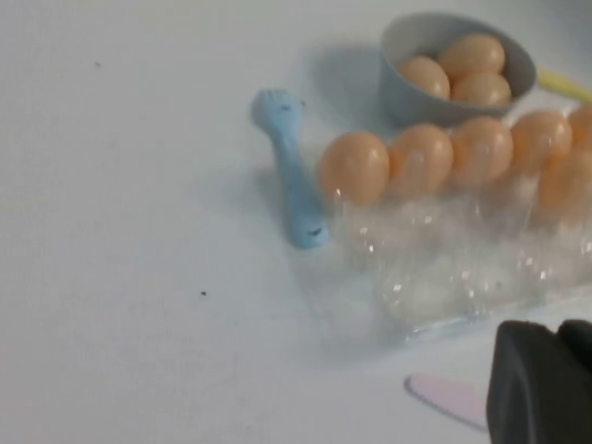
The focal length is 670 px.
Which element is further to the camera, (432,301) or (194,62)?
(194,62)

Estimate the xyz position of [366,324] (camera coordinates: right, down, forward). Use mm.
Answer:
(41, 60, 392)

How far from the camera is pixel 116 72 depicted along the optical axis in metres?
0.513

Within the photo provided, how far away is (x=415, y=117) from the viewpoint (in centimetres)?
50.4

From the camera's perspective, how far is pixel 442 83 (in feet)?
1.594

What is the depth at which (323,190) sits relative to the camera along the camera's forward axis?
44.3 centimetres

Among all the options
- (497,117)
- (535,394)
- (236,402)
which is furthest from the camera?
(497,117)

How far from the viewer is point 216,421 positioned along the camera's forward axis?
34.5cm

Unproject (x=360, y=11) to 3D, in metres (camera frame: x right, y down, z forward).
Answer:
(0.058, -0.191, 0.615)

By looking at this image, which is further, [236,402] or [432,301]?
[432,301]

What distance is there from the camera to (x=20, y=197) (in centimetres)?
42.2

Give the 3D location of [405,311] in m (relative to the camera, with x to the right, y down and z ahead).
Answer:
(0.065, 0.053, 0.399)

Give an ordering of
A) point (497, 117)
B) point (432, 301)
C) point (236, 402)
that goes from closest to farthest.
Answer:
point (236, 402)
point (432, 301)
point (497, 117)

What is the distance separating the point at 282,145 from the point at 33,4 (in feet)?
0.814

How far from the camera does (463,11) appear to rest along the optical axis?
640 mm

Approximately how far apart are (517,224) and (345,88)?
176 mm

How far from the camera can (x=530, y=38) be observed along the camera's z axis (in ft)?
2.047

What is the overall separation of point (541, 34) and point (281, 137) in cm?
30.2

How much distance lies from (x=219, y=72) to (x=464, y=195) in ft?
0.703

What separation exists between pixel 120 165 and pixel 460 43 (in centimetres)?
26.4

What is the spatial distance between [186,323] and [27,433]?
96 mm

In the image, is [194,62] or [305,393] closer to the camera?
[305,393]

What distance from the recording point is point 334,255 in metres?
0.422
